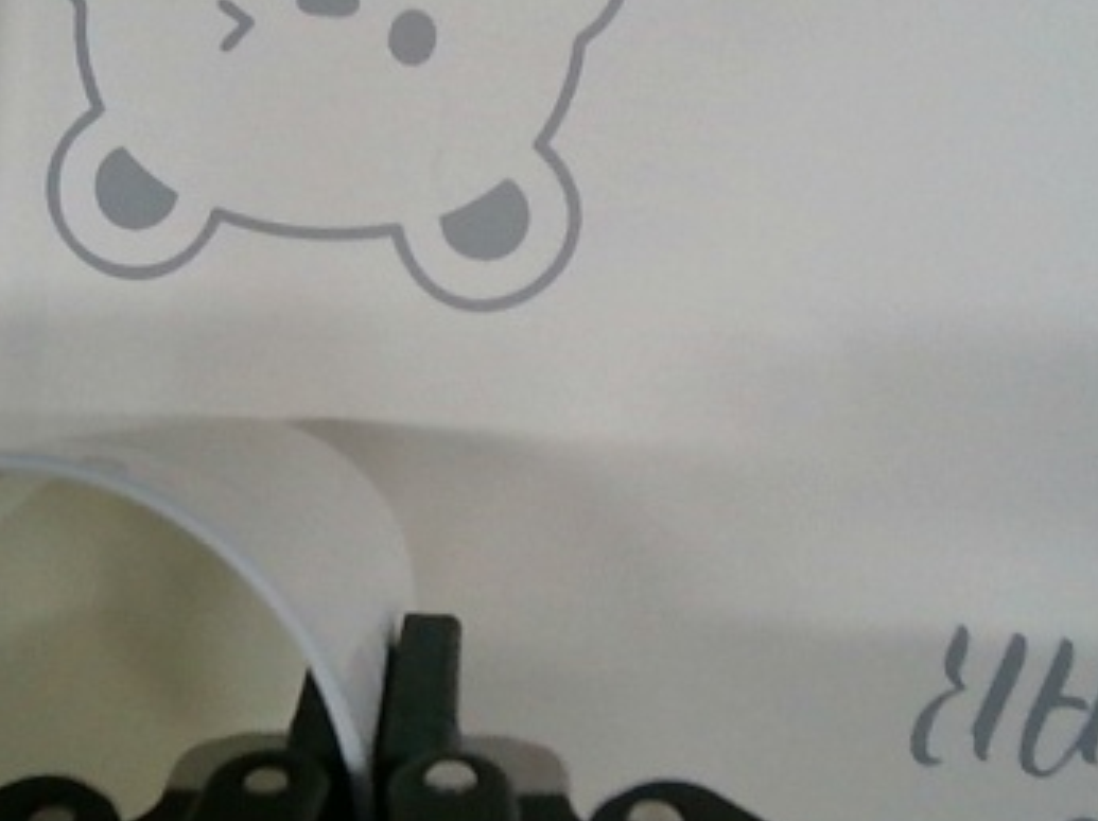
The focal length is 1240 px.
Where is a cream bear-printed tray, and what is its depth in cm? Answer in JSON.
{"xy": [841, 179], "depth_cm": 20.8}
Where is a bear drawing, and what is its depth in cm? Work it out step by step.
Pixel: (338, 4)
Edge pixels: (77, 25), (581, 58)
Apparent span = sqrt((581 - 77)**2 + (58 - 25)**2) = 505 px
True span ~ 9.0 cm
Distance = focal length * true span / apparent span = 1240 * 9.0 / 505 = 22.1 cm
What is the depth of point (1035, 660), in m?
0.202
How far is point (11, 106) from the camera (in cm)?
22.1
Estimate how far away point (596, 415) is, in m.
0.210
